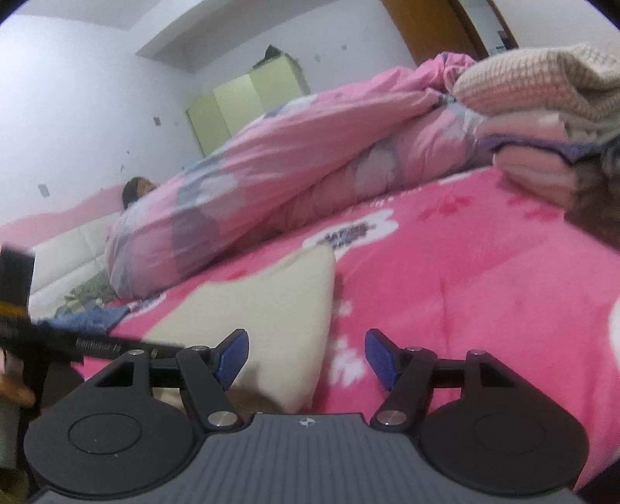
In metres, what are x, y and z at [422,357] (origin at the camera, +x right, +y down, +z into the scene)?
(0.037, 0.030, 0.086)

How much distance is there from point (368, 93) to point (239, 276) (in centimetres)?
54.4

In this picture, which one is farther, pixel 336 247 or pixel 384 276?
pixel 336 247

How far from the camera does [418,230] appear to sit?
0.404 metres

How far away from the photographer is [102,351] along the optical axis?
157 mm

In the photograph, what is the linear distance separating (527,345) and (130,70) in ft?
9.068

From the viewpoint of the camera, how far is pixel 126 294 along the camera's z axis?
2.692 feet

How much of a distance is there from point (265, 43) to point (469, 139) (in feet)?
8.450

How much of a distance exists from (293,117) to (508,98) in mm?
493

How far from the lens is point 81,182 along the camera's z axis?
121.0 cm

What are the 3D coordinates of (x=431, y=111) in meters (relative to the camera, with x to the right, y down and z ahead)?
(0.345, -0.433, 0.674)

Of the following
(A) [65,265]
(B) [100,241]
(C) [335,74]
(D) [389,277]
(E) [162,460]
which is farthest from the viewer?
(C) [335,74]

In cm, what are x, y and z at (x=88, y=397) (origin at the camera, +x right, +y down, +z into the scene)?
(-5.6, 3.3, 5.2)

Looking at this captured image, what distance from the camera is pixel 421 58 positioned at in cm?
174.7

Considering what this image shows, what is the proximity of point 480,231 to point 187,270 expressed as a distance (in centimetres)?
72.1

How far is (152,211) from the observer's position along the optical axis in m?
0.738

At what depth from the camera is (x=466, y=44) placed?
5.536ft

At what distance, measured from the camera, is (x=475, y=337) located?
0.501 feet

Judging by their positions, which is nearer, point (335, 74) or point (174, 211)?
point (174, 211)

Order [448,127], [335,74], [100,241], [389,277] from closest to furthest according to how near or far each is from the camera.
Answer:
[389,277]
[448,127]
[100,241]
[335,74]

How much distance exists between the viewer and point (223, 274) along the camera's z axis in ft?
2.180

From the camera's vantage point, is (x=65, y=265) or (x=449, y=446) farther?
(x=65, y=265)

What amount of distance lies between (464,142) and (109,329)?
3.420ft
